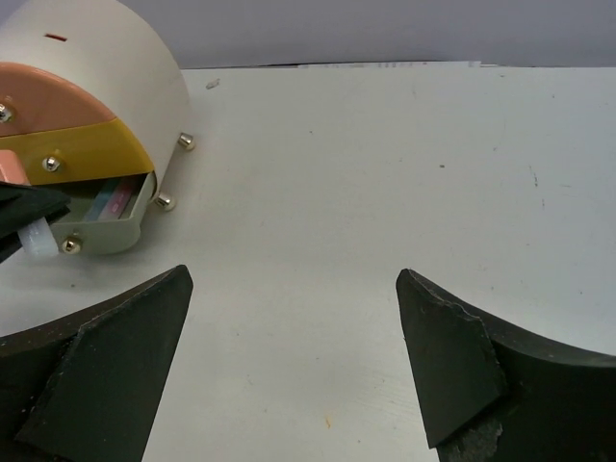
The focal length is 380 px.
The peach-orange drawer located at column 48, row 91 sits 38.1 cm from the camera.
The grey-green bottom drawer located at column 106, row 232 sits 46.2 cm from the camera.
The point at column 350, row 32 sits 64.7 cm from the camera.
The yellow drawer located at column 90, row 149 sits 43.9 cm from the camera.
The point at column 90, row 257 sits 54.2 cm from the camera.
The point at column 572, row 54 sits 56.9 cm from the camera.
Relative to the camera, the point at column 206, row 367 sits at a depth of 41.4 cm.
